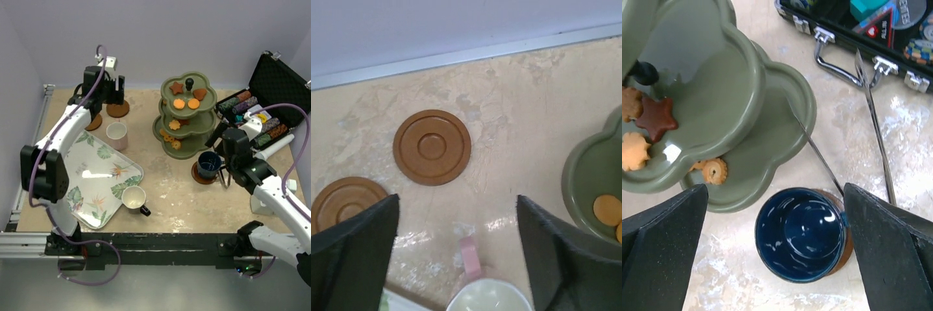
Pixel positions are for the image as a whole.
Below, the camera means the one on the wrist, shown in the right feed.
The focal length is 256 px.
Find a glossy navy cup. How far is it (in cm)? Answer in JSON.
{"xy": [800, 233], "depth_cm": 31.8}
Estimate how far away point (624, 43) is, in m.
0.137
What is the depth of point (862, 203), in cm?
11.9
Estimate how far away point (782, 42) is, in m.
0.406
